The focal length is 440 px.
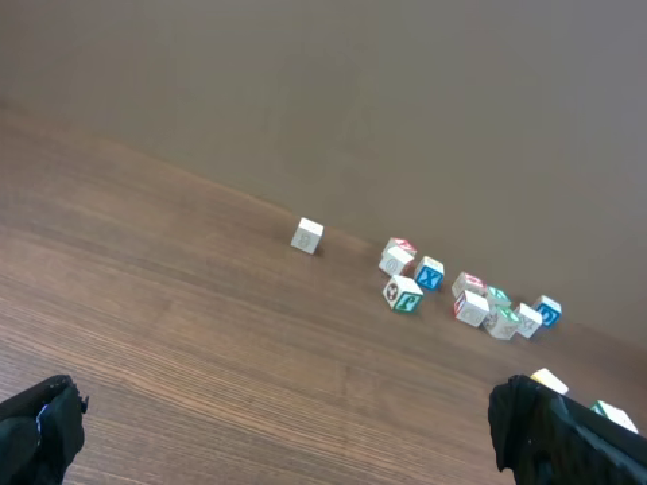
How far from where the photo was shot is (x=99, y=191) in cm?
46.2

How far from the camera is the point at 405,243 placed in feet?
2.031

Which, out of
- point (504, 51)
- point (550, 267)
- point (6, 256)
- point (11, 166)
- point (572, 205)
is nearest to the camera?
point (6, 256)

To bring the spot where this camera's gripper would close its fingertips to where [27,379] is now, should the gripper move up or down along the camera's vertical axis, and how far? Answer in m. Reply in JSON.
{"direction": "down", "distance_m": 0.050}

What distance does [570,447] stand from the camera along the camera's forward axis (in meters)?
0.075

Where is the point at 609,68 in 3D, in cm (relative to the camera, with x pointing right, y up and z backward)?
(33.9, 20.7, -53.8)

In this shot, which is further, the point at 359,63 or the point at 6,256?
the point at 359,63

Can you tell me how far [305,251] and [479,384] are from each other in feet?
0.792

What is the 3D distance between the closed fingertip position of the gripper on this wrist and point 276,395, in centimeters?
25.1

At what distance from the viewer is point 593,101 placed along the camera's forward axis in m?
0.557

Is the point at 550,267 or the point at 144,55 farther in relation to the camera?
the point at 550,267

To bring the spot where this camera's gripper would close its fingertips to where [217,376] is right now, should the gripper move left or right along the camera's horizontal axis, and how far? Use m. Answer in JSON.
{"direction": "left", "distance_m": 0.071}

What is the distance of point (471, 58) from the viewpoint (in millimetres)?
535

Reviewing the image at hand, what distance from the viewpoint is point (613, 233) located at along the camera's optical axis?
0.639 metres

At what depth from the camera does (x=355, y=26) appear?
52.1 cm

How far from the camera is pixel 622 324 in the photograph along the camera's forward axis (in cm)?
71.1

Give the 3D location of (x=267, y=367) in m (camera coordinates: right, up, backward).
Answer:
(-0.045, -0.100, -0.350)

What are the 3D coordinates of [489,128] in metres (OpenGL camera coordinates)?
(0.212, 0.146, -0.575)

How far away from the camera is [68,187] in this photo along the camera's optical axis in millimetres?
442

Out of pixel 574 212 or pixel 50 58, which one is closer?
pixel 50 58

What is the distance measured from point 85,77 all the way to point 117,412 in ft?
1.547

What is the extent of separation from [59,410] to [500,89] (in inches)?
23.00

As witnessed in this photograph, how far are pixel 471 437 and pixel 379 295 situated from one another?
0.610 feet

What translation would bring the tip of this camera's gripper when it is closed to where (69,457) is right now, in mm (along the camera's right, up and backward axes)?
(-46, -11, 7)

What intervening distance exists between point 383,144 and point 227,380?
0.383 m

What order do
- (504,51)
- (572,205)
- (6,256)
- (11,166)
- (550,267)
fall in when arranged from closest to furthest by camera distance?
(6,256) < (11,166) < (504,51) < (572,205) < (550,267)

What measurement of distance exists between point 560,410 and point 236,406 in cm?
26.4
